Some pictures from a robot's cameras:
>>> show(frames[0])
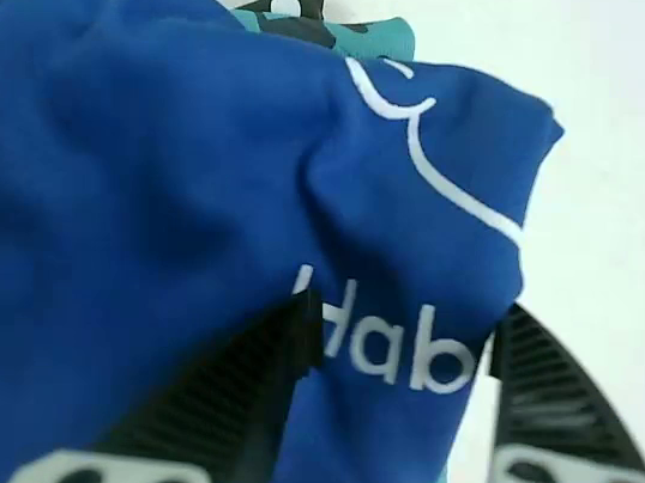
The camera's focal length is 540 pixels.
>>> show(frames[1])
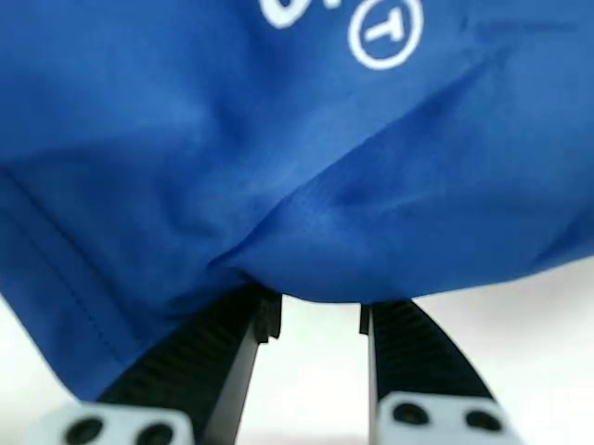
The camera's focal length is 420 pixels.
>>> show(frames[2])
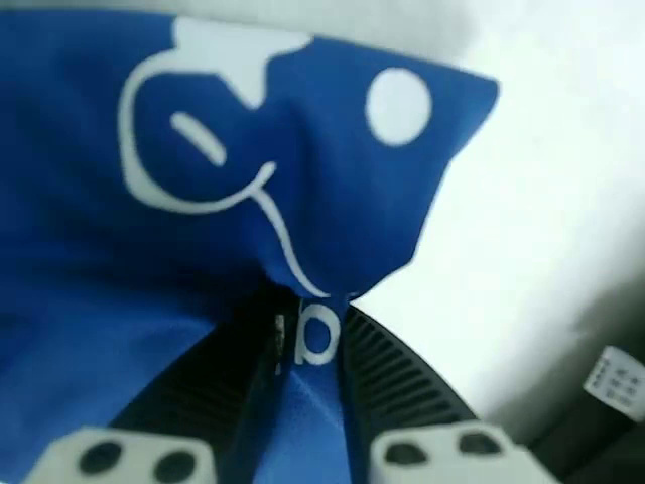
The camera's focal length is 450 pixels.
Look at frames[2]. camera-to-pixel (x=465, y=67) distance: 87 mm
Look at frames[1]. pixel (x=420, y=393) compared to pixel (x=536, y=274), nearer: pixel (x=420, y=393)
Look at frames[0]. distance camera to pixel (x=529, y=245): 228 mm
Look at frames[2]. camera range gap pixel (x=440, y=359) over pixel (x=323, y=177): 33 mm
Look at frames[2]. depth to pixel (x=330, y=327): 118 mm
